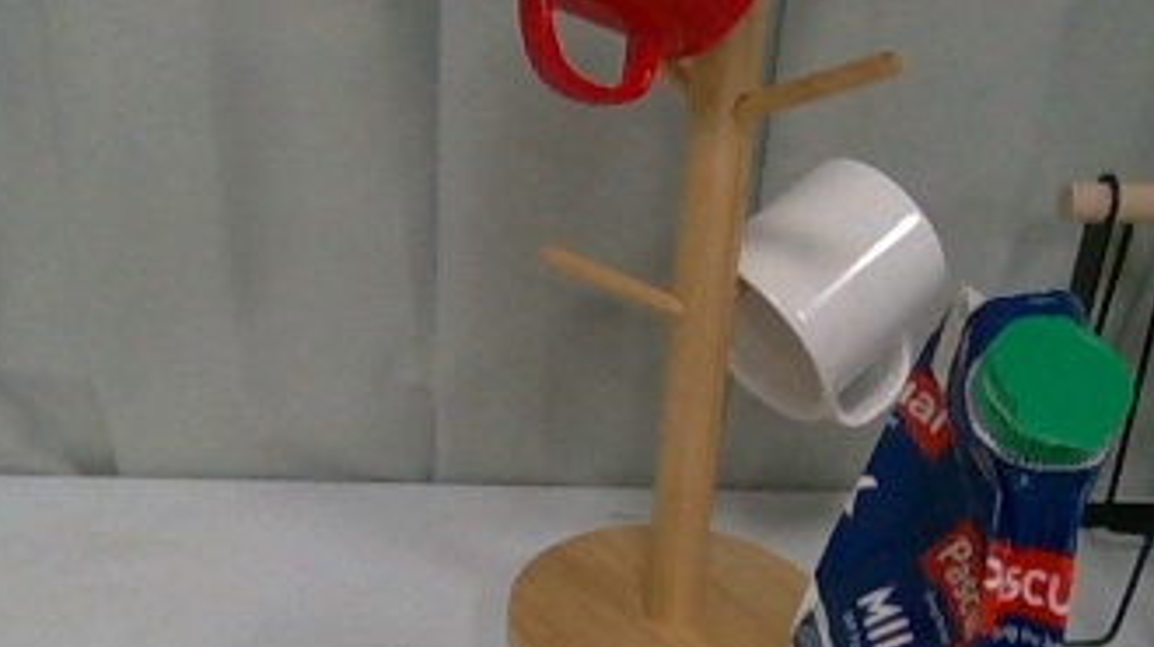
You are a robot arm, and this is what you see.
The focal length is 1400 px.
1. How wide should I open the fingers to get around the green cap in centimeters? Leave out the unit.
3.1
2. Camera-wise, the green cap or the white mug at (844,274), which is closer?
green cap
